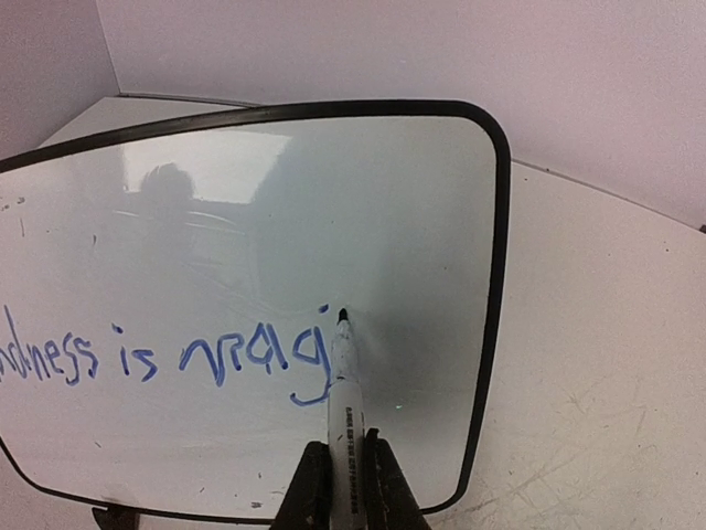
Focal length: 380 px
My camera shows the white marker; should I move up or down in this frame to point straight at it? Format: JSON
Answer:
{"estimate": "up"}
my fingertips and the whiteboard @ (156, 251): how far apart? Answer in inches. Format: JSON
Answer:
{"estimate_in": 4}
